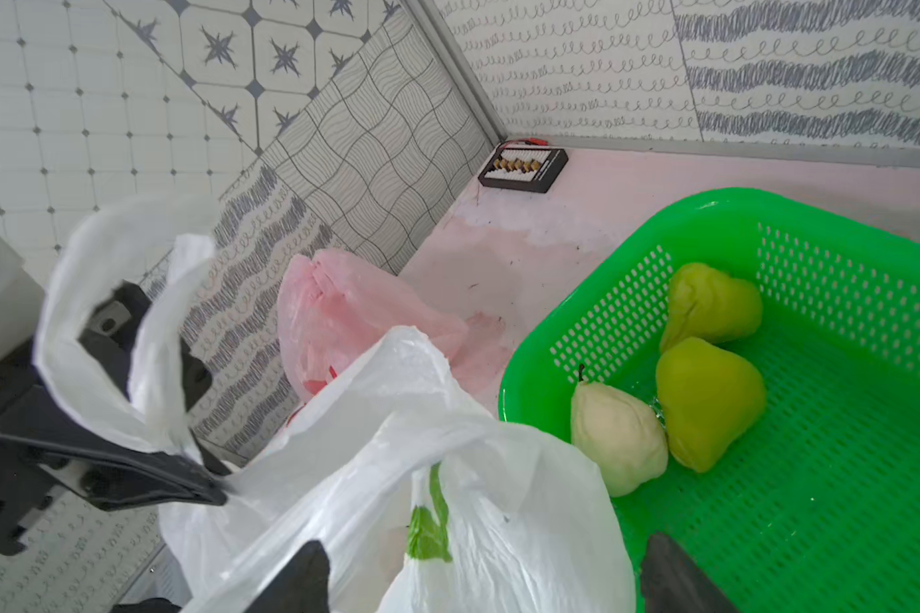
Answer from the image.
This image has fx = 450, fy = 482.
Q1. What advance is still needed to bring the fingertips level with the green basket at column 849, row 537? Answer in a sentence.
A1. Counting only the direction the gripper points, the green basket at column 849, row 537 is ahead of the jaw tips by 130 mm.

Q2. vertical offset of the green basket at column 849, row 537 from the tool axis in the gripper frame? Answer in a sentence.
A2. The TCP, moving up or down in the end effector's frame to center on the green basket at column 849, row 537, needs to go 158 mm down.

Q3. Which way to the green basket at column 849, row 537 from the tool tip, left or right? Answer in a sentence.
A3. Relative to my fingers, the green basket at column 849, row 537 is on my right.

